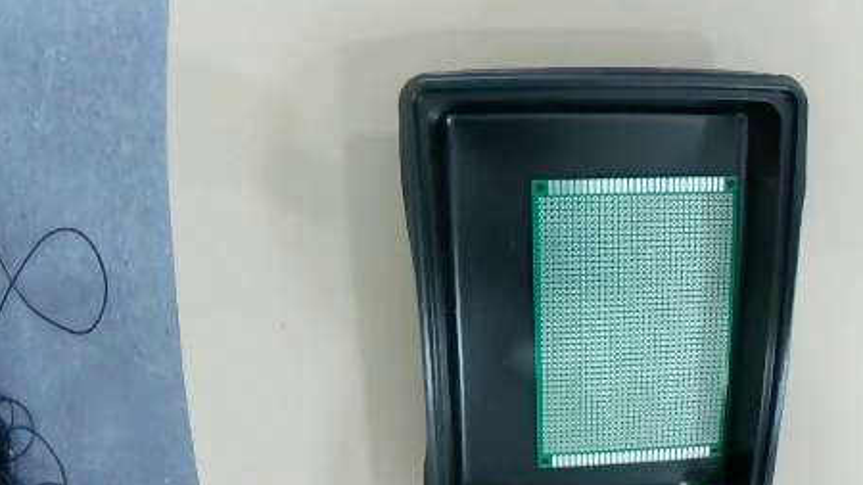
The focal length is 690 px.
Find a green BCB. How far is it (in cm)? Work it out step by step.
Pixel: (635, 319)
Edges: (536, 324), (731, 320)
Size in the image = sqrt((731 - 536)^2 + (324 - 320)^2) = 195 px
Physical size: about 7.9 cm
Depth = focal length * physical size / size in the image = 690 * 7.9 / 195 = 28.0 cm
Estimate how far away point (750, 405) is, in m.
0.257
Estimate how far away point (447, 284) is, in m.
0.245
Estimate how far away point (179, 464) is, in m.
1.242
